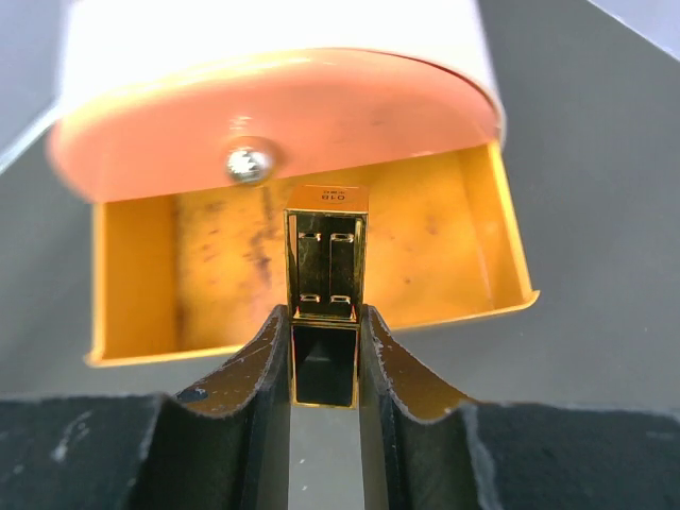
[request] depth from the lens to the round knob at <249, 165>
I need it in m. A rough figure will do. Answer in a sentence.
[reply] From the lens, the round knob at <249, 165> is about 0.17 metres away.
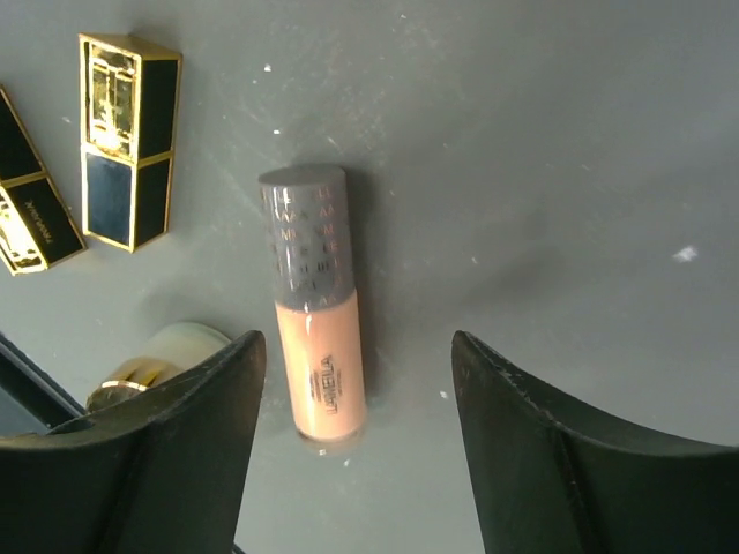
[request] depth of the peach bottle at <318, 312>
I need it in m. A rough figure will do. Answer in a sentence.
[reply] From the lens, the peach bottle at <318, 312> is about 0.16 metres away.
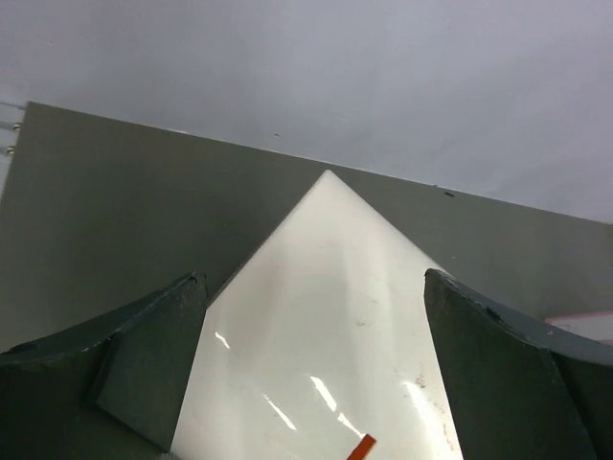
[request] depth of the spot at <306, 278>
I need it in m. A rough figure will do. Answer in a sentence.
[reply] From the lens, the spot at <306, 278> is about 0.21 metres away.
